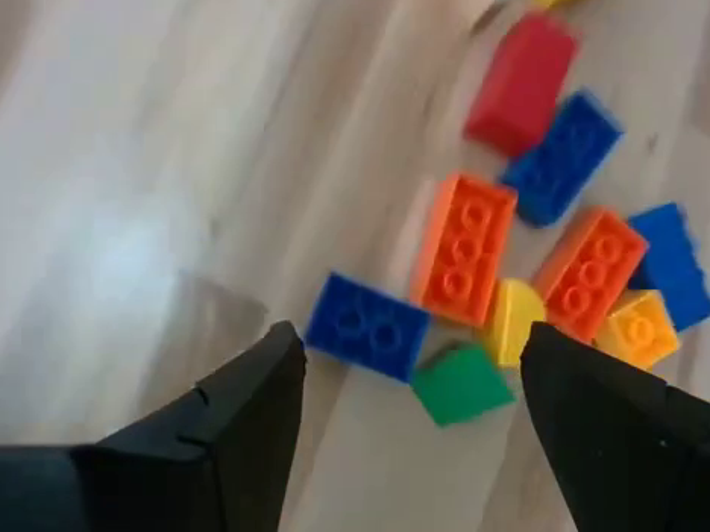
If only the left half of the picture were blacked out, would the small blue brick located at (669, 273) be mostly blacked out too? No
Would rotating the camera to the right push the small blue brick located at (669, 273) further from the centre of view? No
